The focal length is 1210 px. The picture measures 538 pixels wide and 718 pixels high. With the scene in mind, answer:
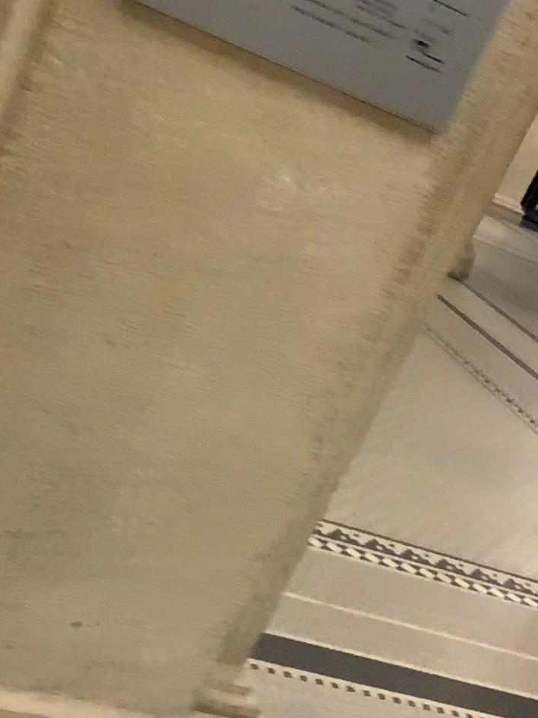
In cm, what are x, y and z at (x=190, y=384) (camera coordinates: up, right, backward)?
(-3, -10, -152)

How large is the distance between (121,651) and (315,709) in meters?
0.98

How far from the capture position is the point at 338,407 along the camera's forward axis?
164cm

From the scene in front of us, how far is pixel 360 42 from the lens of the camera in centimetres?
140

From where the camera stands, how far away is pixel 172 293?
1466 millimetres

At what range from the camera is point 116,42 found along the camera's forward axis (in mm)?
1341

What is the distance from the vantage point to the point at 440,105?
1.45 metres

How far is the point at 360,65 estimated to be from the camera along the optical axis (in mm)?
1413

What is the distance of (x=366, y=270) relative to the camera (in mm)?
1529

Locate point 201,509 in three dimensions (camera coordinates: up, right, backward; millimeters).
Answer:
(-200, -90, -1600)

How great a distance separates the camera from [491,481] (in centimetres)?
460

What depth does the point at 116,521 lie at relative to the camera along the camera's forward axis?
5.15ft

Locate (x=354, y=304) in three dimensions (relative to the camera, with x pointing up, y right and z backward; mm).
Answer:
(68, 108, -1547)

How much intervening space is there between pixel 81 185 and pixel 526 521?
130 inches
